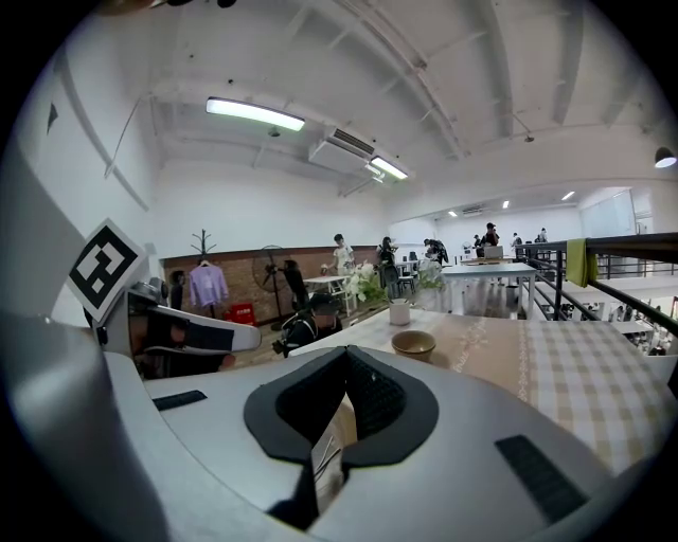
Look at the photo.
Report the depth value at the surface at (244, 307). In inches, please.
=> It's about 95 inches away.
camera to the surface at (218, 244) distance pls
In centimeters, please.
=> Somewhere near 220 centimeters.
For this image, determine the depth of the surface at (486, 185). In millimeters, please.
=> Close to 2696 millimeters.
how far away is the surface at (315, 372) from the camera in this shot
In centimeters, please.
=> 7 centimeters.
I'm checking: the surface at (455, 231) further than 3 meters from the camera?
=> yes
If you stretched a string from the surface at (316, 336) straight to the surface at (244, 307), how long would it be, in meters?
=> Somewhere around 2.05 meters.
